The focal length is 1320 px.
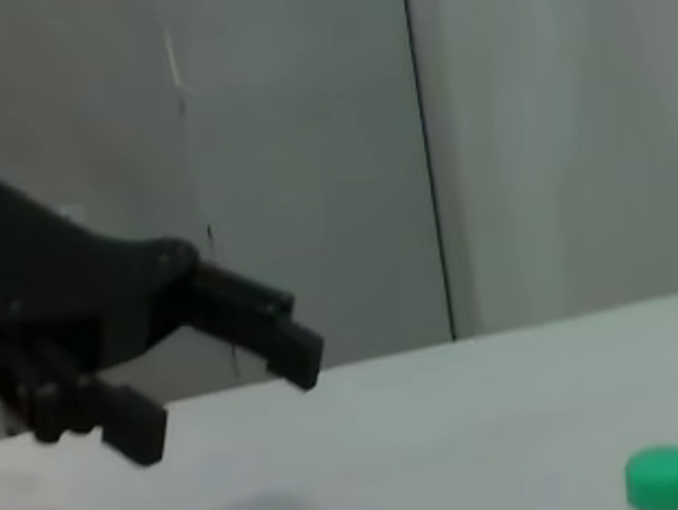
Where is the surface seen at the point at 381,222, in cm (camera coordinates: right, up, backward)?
(5.9, 4.6, -183.8)

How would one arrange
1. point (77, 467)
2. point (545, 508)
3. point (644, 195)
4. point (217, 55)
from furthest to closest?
point (217, 55)
point (644, 195)
point (77, 467)
point (545, 508)

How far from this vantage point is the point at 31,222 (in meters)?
0.473

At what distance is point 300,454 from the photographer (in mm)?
694

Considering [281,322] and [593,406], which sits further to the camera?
[593,406]

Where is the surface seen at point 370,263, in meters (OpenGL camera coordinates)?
(0.044, -0.012, -1.855)

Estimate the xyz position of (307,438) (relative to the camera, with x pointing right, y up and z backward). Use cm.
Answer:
(-1.7, -9.9, -71.2)

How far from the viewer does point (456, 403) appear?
73.1cm

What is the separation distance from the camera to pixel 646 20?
43.70 inches

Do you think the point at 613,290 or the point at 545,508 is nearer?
the point at 545,508

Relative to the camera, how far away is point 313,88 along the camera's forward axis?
179.2 cm

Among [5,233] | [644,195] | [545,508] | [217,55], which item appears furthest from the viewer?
[217,55]

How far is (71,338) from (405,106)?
4.512 ft

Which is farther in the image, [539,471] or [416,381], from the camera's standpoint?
[416,381]

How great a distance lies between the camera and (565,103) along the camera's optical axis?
130.5 centimetres

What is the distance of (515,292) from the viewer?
1560 millimetres

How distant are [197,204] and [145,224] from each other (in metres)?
0.075

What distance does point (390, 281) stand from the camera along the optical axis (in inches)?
73.23

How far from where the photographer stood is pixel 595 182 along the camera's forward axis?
4.155ft

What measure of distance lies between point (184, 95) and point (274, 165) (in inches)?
5.79

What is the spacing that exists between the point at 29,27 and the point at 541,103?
2.396 ft

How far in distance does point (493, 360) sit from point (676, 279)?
0.403 m

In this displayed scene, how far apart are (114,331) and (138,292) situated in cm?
1.5
